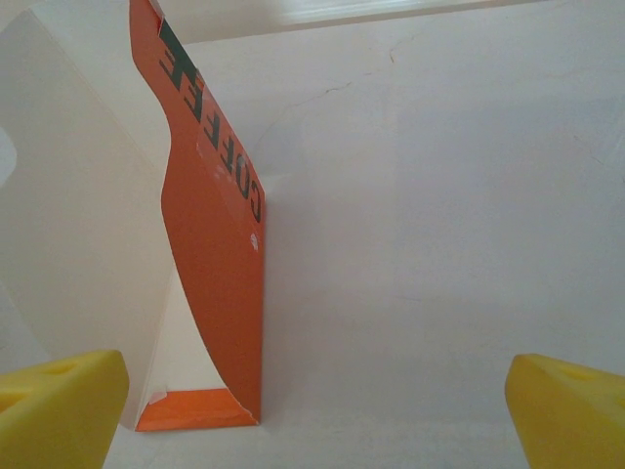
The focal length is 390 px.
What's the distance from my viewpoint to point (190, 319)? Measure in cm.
About 19 centimeters.

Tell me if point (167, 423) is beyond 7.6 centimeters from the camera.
Yes.

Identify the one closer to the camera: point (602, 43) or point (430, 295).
Point (430, 295).

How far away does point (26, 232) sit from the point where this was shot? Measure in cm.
About 13 centimeters.

